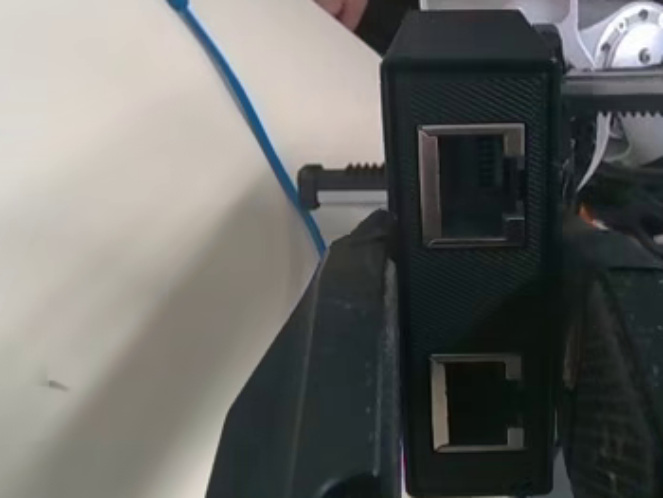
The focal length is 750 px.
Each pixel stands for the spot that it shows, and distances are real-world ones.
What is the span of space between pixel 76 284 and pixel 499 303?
205 mm

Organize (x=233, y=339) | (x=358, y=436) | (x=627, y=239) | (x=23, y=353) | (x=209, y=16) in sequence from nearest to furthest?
(x=358, y=436), (x=627, y=239), (x=23, y=353), (x=233, y=339), (x=209, y=16)

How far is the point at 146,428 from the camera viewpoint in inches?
9.65

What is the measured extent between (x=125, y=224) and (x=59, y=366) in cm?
7.6

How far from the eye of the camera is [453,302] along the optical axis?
8.7 centimetres

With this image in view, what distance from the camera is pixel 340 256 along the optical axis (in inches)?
3.38

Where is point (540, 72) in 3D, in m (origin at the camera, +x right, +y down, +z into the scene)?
(0.023, -0.020, 0.080)

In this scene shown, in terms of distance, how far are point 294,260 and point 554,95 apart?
0.29 m

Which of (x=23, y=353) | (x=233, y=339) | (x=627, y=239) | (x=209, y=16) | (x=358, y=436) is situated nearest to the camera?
(x=358, y=436)

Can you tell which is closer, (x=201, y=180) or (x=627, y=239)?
(x=627, y=239)

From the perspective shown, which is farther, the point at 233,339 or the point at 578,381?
the point at 233,339

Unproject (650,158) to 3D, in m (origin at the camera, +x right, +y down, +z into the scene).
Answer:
(0.121, -0.034, 0.272)

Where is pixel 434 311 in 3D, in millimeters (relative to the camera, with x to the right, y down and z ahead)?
(12, 7, 87)

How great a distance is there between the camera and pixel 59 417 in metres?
0.23

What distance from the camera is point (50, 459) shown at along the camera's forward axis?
0.709ft

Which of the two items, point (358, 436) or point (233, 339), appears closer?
point (358, 436)

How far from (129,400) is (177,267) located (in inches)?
2.66

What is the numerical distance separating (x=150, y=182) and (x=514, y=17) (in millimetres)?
244

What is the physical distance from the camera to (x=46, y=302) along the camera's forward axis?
0.818ft

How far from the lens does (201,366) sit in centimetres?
28.0

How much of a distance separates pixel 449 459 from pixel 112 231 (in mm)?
223

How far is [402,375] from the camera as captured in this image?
9.0 cm

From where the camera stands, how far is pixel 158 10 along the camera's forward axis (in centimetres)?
45.0
